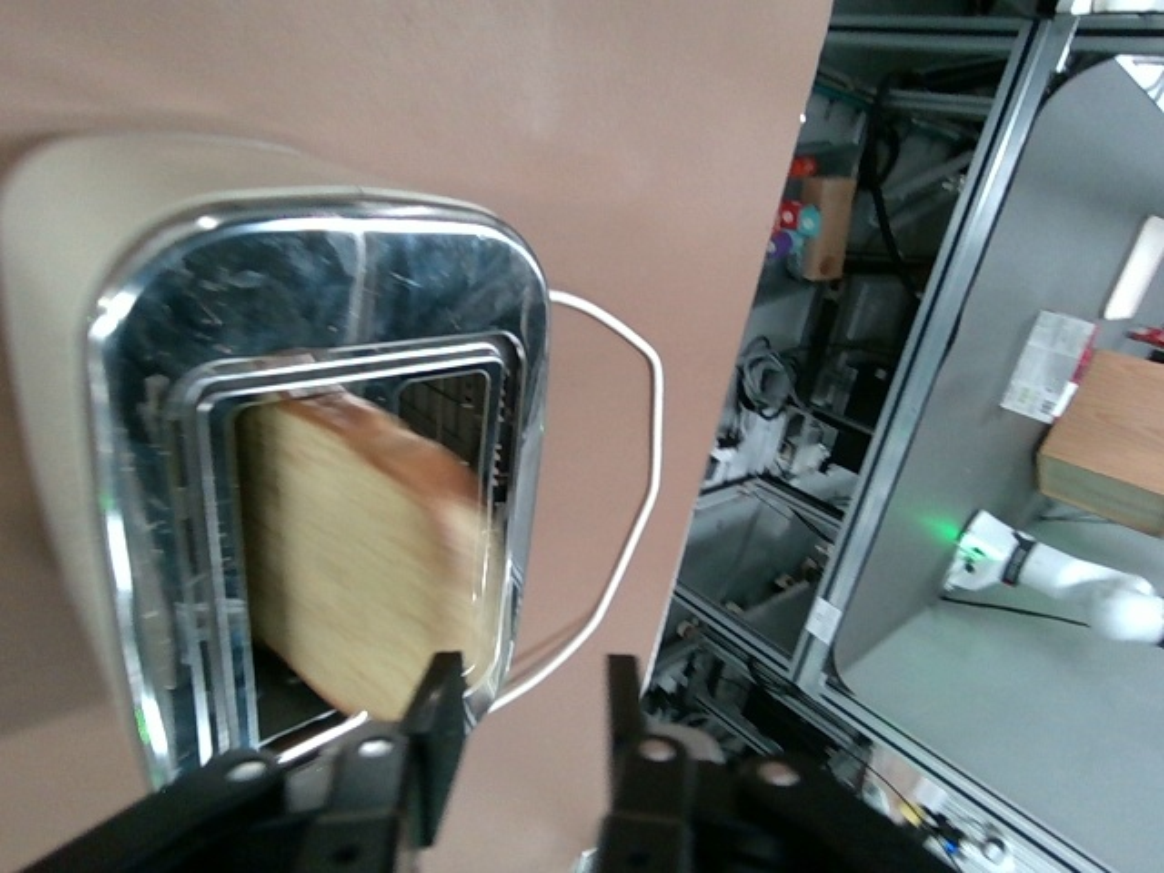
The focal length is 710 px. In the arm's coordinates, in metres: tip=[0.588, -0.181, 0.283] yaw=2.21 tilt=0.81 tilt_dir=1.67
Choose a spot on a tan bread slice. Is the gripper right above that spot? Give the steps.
Tan bread slice: at (357, 544)
Where the gripper would land: (486, 647)
Gap right in the image ≈ -0.016 m
Gap up in the image ≈ 0.023 m
Image right, in the arm's axes = (cos(yaw), sin(yaw)) = (cos(2.21), sin(2.21)) = (-0.597, 0.803)
Image up, in the arm's axes = (-sin(yaw), cos(yaw)) = (-0.803, -0.597)
Move = gap right * image right + gap up * image up = -0.016 * (-0.597, 0.803) + 0.023 * (-0.803, -0.597) = (-0.009, -0.027) m
New position = tip + move = (0.588, -0.181) + (-0.009, -0.027) = (0.579, -0.208) m
Distance to move = sqrt((-0.009)^2 + (-0.027)^2) = 0.028 m
Lined up (within 0.02 m)? 0.028 >= 0.02, so no
